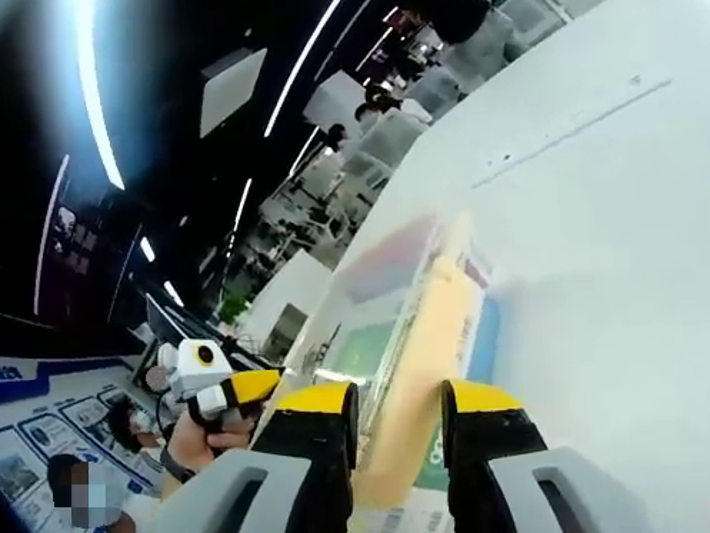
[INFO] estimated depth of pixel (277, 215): 4.87 m
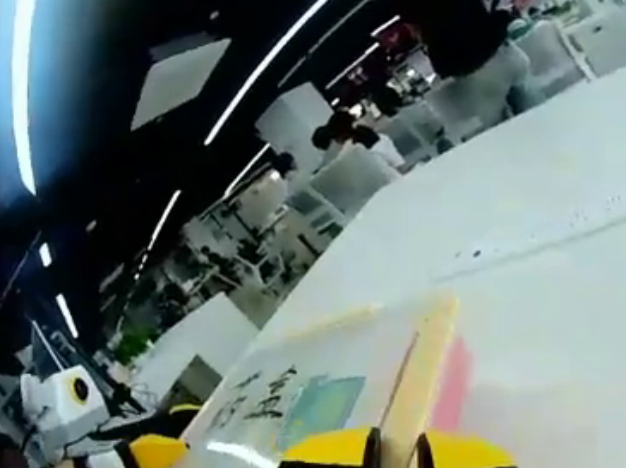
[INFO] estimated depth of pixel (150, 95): 2.96 m
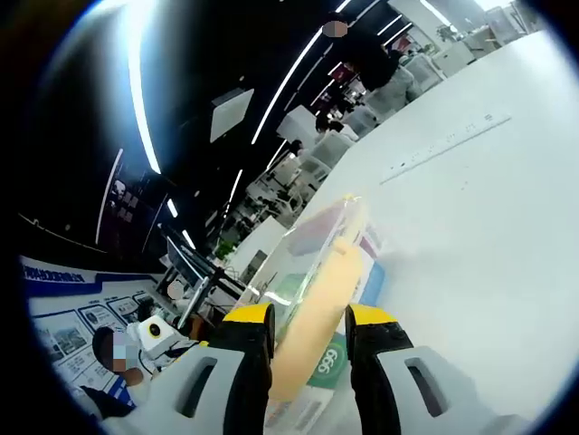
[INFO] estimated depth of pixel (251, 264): 1.95 m
